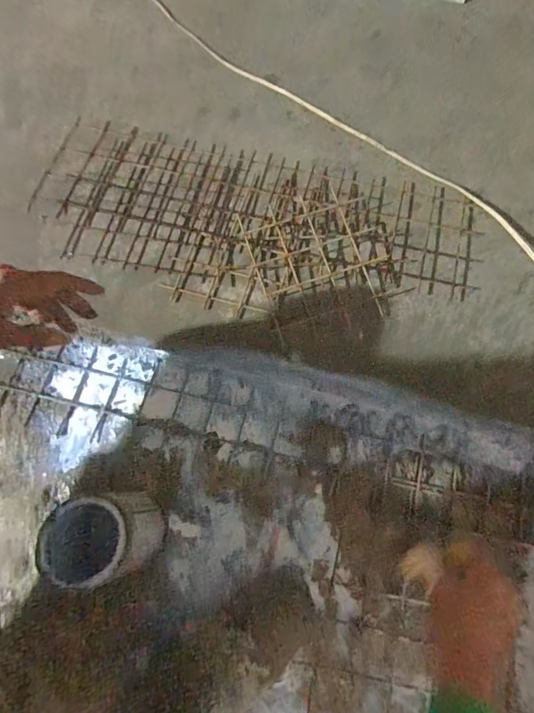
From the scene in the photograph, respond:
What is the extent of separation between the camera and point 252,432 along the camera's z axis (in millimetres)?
638

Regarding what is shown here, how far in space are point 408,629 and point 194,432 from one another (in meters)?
0.41

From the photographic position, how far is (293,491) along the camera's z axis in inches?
24.13

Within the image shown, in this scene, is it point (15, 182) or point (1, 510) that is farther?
point (15, 182)

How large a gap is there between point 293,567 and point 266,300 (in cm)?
39.8

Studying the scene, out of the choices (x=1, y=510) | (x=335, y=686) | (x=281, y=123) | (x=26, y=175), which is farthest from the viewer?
(x=26, y=175)

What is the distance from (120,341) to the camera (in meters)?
0.70

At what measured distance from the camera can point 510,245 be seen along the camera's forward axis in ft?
2.06

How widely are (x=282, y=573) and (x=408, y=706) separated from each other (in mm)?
224

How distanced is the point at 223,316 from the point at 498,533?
0.53 m

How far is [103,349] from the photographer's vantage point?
70.4 cm

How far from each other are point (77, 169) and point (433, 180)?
2.080 feet

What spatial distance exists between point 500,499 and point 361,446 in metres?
0.22

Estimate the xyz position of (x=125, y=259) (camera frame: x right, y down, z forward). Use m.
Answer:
(-0.226, -0.164, 0.719)

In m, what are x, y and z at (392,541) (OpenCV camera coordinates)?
(0.187, 0.267, 0.565)

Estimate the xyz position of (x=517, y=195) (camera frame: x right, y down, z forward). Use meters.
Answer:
(0.469, -0.299, 0.678)

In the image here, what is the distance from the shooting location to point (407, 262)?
2.117ft

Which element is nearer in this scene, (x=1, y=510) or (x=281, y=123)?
(x=1, y=510)

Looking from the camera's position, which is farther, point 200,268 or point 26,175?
point 26,175

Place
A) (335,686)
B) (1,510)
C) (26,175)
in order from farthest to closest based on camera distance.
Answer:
1. (26,175)
2. (1,510)
3. (335,686)

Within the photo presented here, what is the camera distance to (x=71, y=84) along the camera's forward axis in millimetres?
942

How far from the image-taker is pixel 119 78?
37.80 inches

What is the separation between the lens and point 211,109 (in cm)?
81.2
